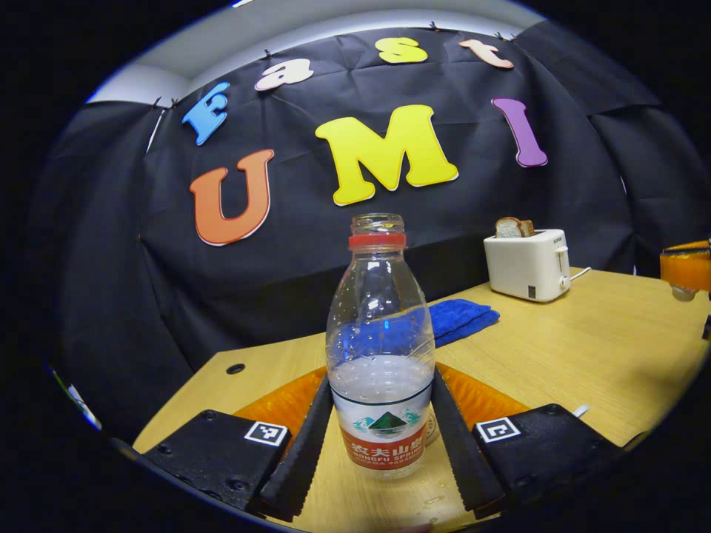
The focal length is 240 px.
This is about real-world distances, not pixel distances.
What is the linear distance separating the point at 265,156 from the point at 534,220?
0.803 m

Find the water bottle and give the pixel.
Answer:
(380,349)

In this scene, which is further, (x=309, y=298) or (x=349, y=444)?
(x=309, y=298)

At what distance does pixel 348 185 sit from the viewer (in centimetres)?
56.2

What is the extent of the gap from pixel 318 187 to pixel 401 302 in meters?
0.543

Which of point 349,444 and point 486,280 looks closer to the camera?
point 349,444

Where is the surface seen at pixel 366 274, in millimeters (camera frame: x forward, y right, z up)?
(104, 5, -4)

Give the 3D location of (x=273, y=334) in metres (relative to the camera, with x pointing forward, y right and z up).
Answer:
(0.614, -0.234, -0.214)

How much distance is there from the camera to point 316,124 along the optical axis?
0.553 meters

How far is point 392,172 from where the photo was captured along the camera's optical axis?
21.71 inches

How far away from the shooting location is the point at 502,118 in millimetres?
502

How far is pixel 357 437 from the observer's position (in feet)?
0.324

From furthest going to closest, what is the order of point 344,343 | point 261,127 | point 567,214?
point 261,127 → point 567,214 → point 344,343

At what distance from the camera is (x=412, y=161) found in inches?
21.48

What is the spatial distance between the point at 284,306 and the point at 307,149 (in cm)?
48.4

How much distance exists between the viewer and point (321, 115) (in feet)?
1.804

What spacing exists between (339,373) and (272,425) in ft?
0.145

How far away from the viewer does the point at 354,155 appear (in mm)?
553
